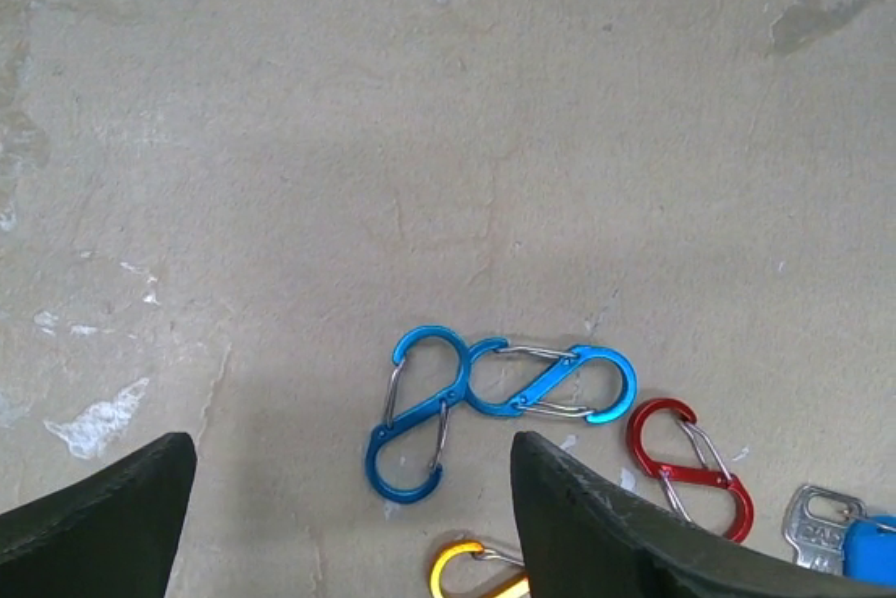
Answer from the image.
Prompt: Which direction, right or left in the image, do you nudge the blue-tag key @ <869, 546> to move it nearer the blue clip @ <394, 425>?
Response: Left.

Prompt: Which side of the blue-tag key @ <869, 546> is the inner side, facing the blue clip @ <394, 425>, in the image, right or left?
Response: Left.

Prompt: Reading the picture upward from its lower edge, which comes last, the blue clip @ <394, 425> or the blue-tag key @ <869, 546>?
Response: The blue clip.

